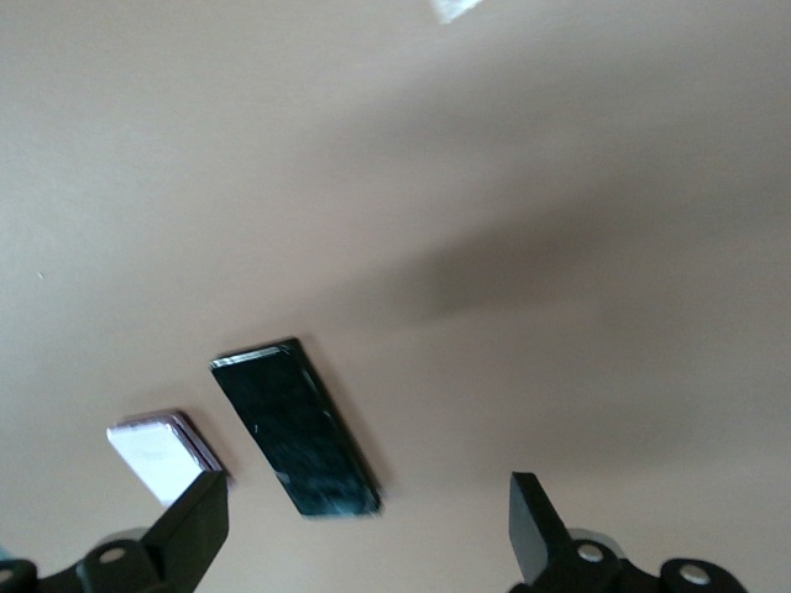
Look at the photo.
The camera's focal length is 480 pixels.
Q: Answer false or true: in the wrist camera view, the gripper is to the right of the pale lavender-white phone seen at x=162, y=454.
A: true
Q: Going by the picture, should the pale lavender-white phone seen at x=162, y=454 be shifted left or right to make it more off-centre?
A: left
